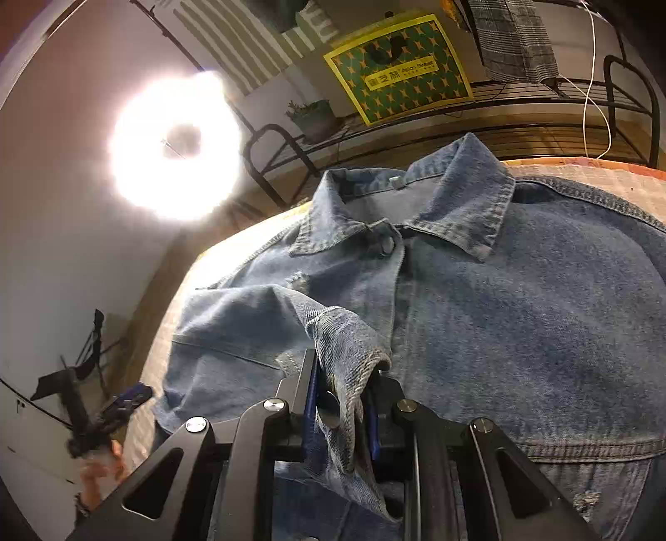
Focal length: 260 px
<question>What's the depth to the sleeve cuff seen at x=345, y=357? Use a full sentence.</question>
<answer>Relative to the camera, the sleeve cuff seen at x=345, y=357 sits at a depth of 10.6 centimetres.</answer>
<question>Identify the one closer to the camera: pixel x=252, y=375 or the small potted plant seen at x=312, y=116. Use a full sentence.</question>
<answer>Between pixel x=252, y=375 and the small potted plant seen at x=312, y=116, the lens is nearest to pixel x=252, y=375.</answer>
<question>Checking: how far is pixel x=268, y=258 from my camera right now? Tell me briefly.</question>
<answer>The depth of pixel x=268, y=258 is 28.3 centimetres.</answer>
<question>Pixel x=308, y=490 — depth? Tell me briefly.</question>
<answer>The distance from the camera to pixel x=308, y=490 is 12.3 centimetres.</answer>
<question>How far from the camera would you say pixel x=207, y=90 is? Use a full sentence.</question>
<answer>From where the picture was taken, pixel x=207, y=90 is about 35.2 centimetres away.</answer>
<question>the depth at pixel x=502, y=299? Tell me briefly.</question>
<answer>The camera sees pixel x=502, y=299 at a depth of 12.5 centimetres.</answer>
